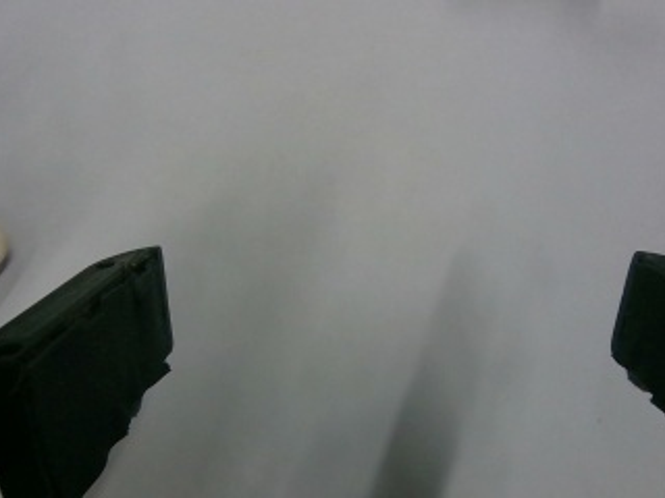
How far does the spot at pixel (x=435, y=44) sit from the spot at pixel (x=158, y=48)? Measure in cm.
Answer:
12.4 cm
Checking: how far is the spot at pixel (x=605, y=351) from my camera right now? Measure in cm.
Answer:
15.3 cm
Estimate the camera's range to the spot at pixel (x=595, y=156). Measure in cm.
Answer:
18.4 cm
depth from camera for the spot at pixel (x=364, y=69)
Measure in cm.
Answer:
19.9 cm
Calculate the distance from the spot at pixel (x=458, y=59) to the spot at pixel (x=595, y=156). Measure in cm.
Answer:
7.4 cm
